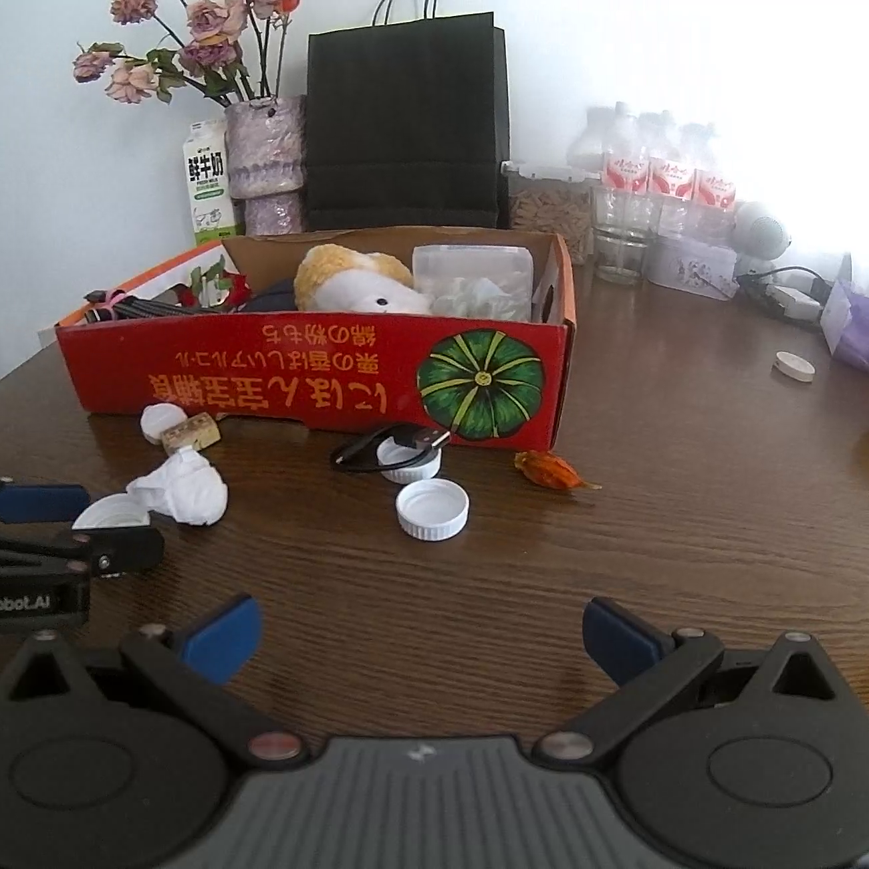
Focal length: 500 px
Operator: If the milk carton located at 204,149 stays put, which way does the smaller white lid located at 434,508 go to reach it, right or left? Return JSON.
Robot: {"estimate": "left"}
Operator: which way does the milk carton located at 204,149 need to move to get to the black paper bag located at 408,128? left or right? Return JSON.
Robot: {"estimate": "right"}
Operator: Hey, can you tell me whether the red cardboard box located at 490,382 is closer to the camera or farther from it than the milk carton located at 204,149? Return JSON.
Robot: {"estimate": "closer"}
